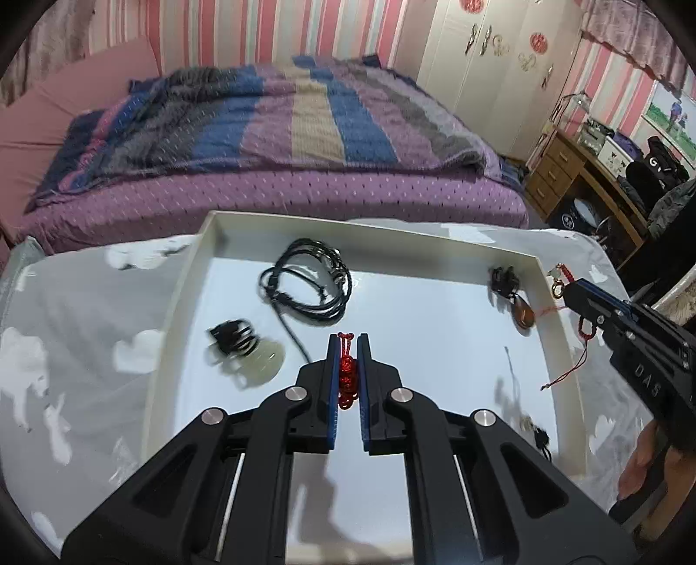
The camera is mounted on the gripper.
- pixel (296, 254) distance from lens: 8.8 in
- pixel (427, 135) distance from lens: 35.2 in
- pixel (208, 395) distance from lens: 6.0 in
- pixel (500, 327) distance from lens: 8.8 in
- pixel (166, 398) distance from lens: 5.1 in
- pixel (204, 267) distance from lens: 7.7 in
